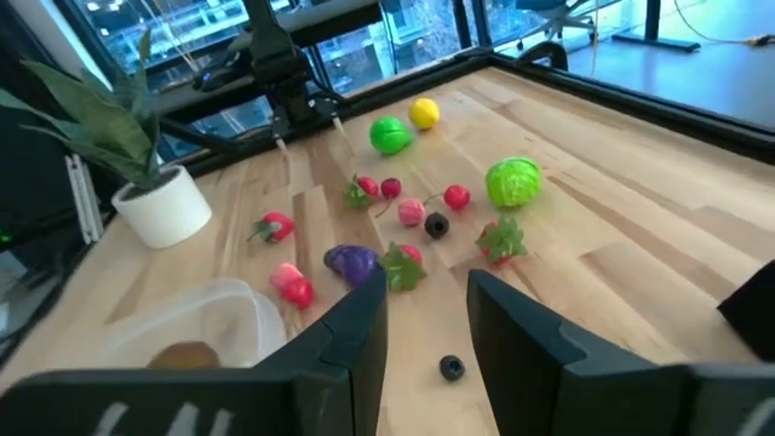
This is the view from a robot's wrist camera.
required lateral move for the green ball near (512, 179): right
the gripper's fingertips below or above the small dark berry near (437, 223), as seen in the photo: below
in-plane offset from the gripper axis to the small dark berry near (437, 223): right: 2.7 cm / down: 7.5 cm
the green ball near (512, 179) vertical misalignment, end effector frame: down: 3.4 cm
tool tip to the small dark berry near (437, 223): 25.7 cm
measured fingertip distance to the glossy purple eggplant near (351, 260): 23.1 cm
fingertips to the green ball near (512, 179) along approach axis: 24.7 cm
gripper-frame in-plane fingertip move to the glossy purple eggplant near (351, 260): left: 4.8 cm / down: 9.4 cm
